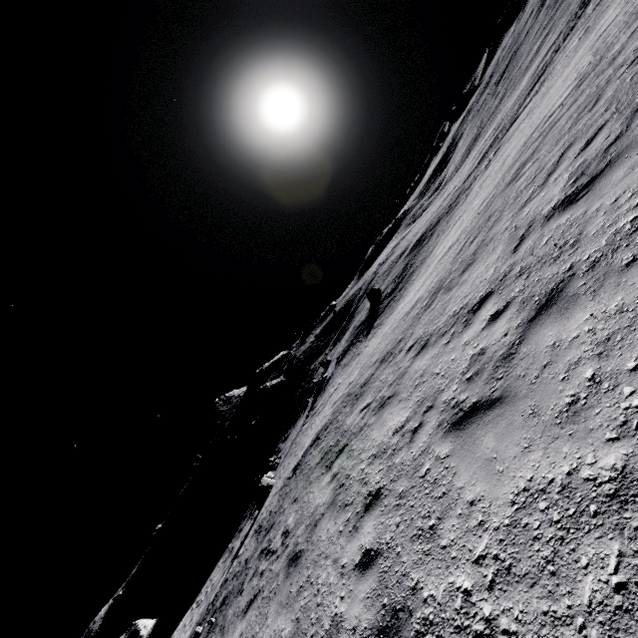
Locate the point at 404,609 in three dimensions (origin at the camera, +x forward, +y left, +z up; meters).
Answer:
(3.13, -0.84, -2.85)

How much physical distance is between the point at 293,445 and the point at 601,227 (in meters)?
24.4

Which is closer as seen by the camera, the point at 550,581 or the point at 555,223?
the point at 550,581

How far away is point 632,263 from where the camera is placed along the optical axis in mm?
3113

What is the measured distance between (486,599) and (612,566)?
996 millimetres

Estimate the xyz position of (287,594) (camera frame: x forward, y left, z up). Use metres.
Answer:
(6.30, 0.62, -5.44)

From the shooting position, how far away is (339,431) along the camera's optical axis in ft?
37.1

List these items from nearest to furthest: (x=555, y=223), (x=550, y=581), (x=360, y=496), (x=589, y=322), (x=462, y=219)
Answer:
1. (x=550, y=581)
2. (x=589, y=322)
3. (x=555, y=223)
4. (x=360, y=496)
5. (x=462, y=219)

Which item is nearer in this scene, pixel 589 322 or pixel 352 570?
pixel 589 322

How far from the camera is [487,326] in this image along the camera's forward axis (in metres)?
5.26

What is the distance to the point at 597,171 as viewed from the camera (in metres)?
5.00

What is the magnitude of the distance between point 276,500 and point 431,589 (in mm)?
14320

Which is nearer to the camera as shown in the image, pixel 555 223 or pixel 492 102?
pixel 555 223

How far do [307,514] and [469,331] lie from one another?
20.9 ft

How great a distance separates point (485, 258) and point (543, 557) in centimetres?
680

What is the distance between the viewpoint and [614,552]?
73.2 inches

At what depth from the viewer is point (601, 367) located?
272 cm

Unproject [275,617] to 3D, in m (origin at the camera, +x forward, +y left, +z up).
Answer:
(6.16, 0.84, -5.76)

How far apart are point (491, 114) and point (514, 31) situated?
34.5m

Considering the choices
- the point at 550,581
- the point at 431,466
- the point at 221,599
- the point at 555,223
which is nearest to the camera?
the point at 550,581

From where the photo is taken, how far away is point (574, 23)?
20703 mm

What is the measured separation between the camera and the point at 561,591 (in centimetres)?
199

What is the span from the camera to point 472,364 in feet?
16.3
